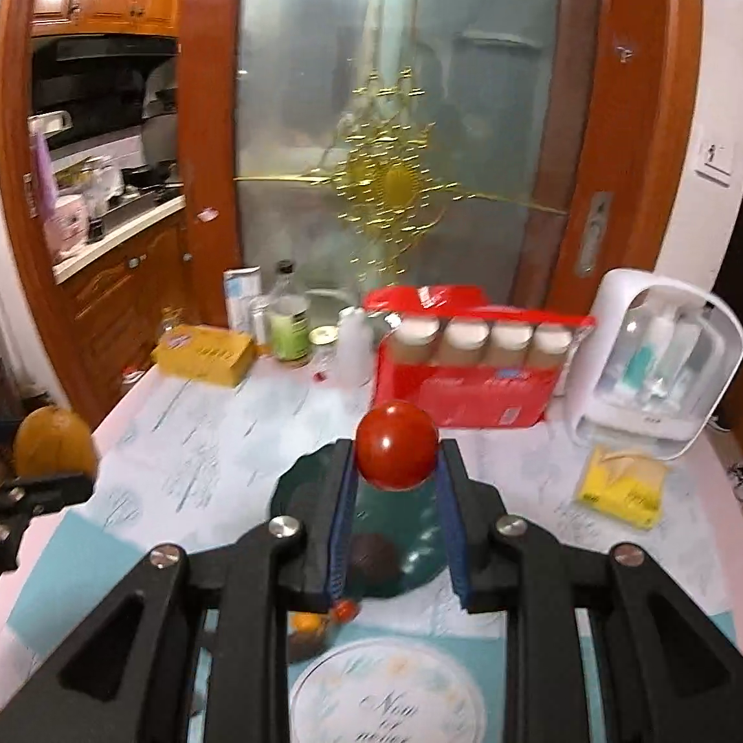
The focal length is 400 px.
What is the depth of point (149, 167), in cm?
159.6
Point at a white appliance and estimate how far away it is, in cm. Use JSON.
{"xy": [646, 379], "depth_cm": 54.2}
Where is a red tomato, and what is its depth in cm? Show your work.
Pixel: (395, 440)
Opposite edges: (396, 400), (396, 490)
Size in pixels = 490 - 400 = 90 px
Real size ≈ 2.5 cm
Distance from the camera = focal length · real size / size in pixels = 400 · 2.5 / 90 = 11.1 cm
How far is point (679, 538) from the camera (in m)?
0.438
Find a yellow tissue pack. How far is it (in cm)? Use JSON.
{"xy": [621, 484], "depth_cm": 46.2}
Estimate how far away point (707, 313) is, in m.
0.491
